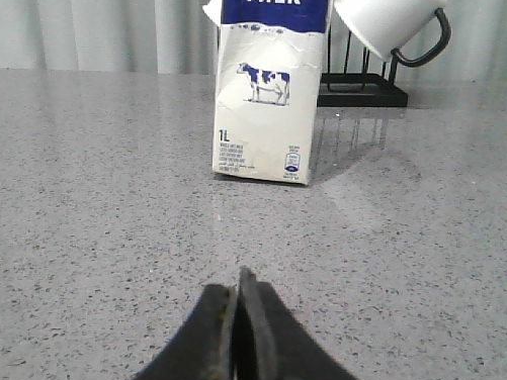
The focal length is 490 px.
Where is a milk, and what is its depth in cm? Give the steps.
Position in the image: (273, 20)
Edges: (217, 71), (319, 82)
Size in the image = sqrt((319 - 217)^2 + (82 - 71)^2) = 103 px
True size ≈ 7.1 cm
Depth = focal length * true size / size in the image = 490 * 7.1 / 103 = 33.8 cm
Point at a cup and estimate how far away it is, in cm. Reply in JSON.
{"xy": [384, 13], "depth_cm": 52.2}
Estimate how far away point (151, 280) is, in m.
0.261
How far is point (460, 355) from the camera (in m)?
0.214
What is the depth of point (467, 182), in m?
0.387
